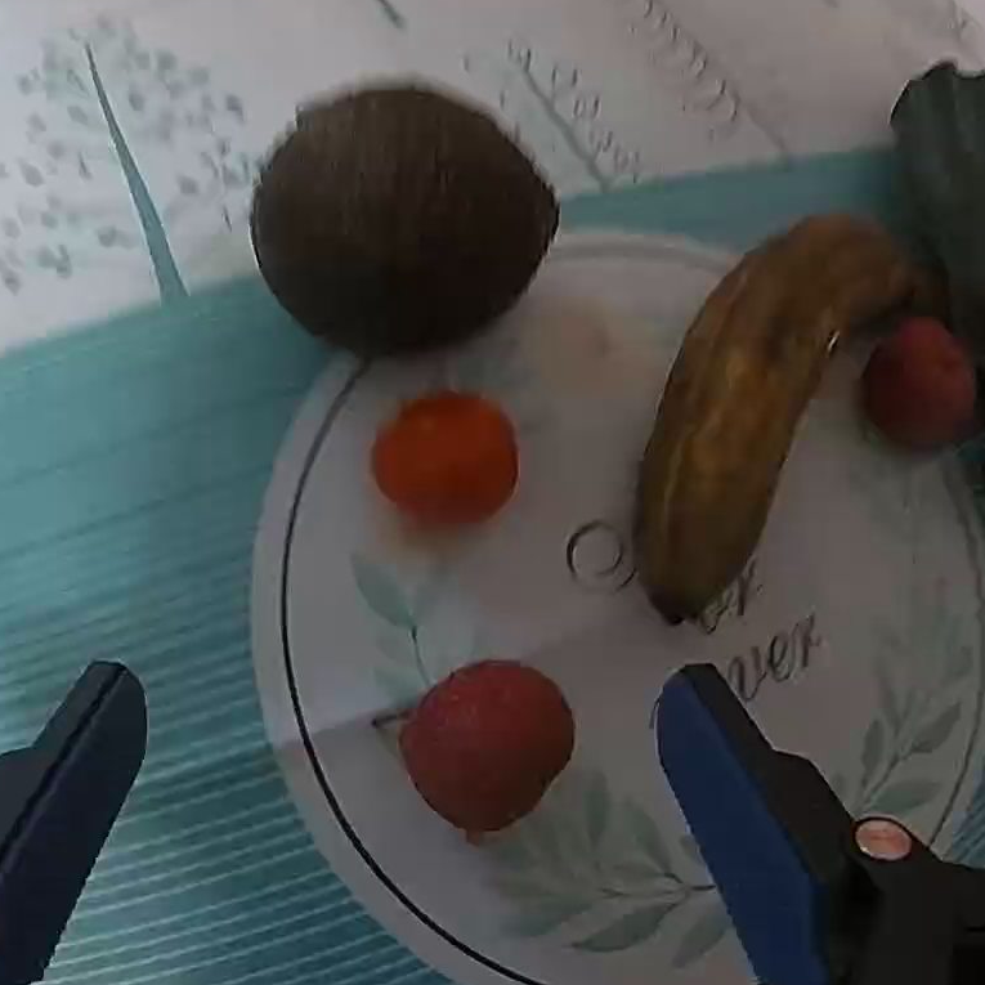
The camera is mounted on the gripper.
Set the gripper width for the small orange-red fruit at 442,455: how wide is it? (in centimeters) 3.0 centimeters
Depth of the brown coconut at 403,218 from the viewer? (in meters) 0.143 meters
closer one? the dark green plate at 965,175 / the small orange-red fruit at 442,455 the small orange-red fruit
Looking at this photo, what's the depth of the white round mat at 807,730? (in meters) 0.163 meters
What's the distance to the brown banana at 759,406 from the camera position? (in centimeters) 15.9 centimeters
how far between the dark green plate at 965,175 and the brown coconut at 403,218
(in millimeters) 244 millimeters
